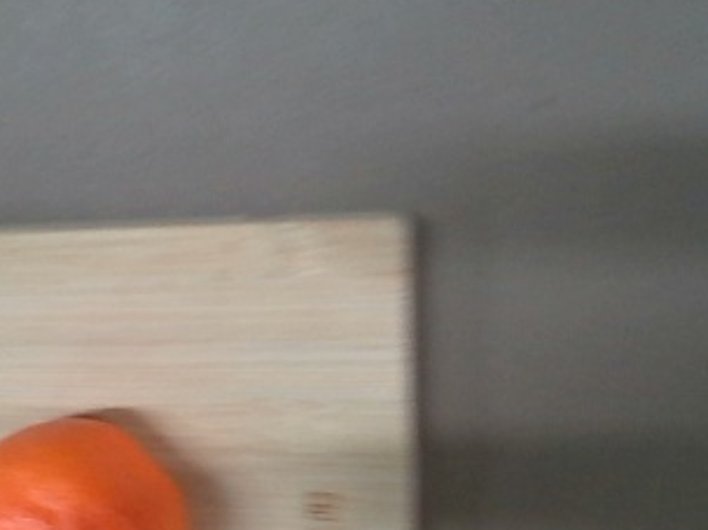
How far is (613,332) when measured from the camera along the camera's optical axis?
0.276 meters

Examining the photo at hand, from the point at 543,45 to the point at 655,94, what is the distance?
0.033 metres

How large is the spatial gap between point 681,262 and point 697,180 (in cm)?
2.3

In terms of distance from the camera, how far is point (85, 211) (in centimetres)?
28.4

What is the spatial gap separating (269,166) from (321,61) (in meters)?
0.033

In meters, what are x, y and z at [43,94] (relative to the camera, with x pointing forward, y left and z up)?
(0.279, 0.096, 0.053)

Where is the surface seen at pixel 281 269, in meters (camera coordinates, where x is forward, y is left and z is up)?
(0.269, 0.022, -0.002)

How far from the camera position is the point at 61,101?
279 mm

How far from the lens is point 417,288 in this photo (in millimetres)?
279

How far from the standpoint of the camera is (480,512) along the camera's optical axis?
0.952ft

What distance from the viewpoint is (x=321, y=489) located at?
0.281m

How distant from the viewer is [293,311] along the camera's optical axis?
10.65 inches

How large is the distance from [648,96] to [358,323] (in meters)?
0.099

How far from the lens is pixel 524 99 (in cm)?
26.7

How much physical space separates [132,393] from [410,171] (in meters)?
0.109

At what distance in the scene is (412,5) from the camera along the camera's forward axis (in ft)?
0.870

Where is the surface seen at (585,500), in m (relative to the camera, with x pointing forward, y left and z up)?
(0.286, -0.072, -0.074)

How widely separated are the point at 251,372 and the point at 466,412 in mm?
68
